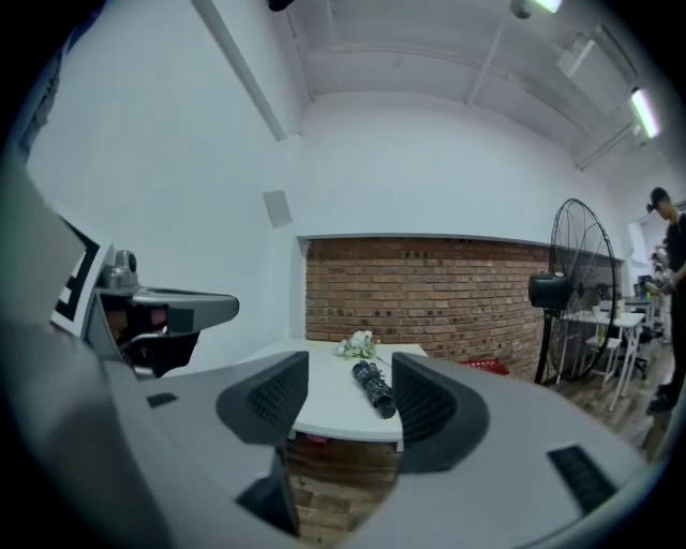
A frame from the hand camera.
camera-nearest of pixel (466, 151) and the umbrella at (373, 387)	umbrella at (373, 387)
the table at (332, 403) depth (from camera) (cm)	36.1
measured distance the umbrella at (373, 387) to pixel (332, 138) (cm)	160.8
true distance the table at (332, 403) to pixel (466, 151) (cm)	183.8
